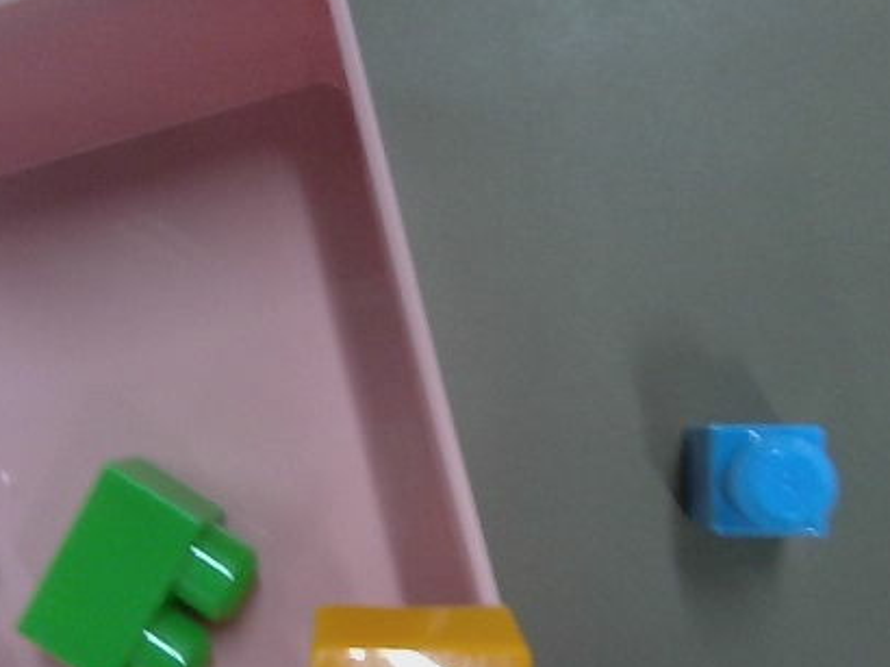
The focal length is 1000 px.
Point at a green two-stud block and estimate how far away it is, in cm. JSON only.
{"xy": [146, 563], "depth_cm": 32.0}
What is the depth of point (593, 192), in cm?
33.6
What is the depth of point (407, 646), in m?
0.134
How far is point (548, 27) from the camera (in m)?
0.339
